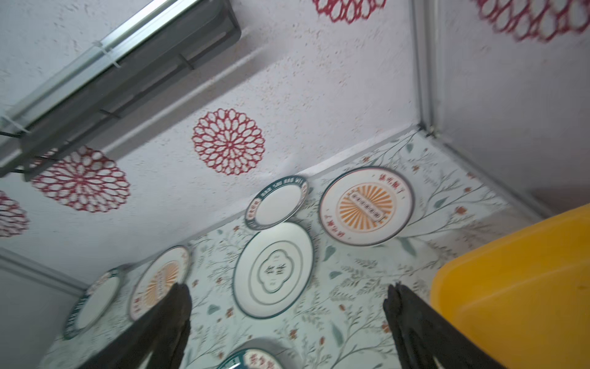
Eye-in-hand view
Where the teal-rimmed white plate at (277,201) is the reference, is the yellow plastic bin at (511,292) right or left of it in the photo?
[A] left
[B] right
B
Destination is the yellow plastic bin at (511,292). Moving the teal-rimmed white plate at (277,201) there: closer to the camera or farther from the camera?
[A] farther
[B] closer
B
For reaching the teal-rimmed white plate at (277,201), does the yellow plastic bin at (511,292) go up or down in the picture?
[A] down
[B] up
B
